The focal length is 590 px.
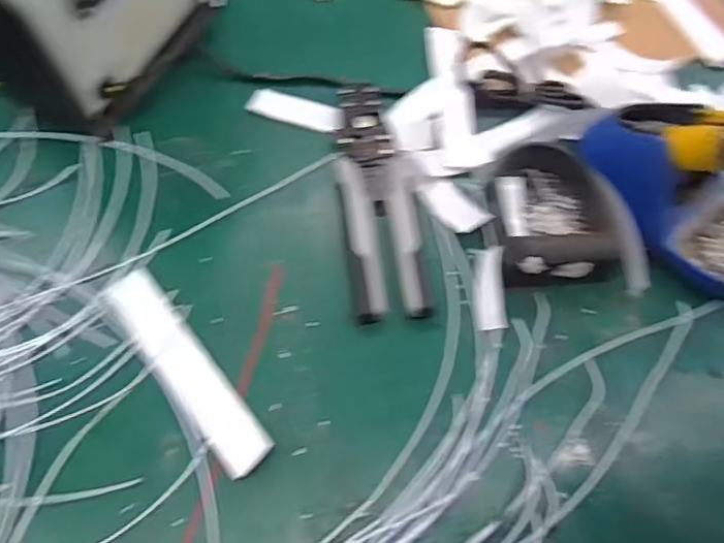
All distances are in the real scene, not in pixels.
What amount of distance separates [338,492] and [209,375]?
10.4 centimetres

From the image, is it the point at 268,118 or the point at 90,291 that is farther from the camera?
the point at 268,118

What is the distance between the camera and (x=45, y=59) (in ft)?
1.25

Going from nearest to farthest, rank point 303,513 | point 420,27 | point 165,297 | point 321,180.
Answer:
point 303,513 < point 165,297 < point 321,180 < point 420,27

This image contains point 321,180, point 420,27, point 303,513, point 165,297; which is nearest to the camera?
point 303,513

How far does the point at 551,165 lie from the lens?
1.425 ft

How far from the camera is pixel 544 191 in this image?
1.421ft

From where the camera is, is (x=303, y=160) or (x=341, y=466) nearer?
(x=341, y=466)

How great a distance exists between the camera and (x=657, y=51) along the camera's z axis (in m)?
0.53

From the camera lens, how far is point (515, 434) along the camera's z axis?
357mm

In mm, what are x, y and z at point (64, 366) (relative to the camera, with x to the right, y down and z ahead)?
(-179, 58, 357)

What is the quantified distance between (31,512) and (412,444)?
214 mm

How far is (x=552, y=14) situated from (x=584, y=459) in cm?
36.5

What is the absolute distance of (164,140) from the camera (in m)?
0.44

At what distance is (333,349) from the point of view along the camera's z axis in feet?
1.24

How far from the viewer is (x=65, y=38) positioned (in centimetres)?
36.8

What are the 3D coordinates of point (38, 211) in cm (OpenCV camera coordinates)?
(-22.3, -4.2, 40.9)

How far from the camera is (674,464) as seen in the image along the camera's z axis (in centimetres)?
35.1

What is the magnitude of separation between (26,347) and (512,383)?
0.30 metres

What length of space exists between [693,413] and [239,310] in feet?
0.96

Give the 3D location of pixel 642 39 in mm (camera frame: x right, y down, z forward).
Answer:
(255, -211, 540)

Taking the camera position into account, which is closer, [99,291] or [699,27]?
[99,291]

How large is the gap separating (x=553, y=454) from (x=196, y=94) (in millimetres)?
367
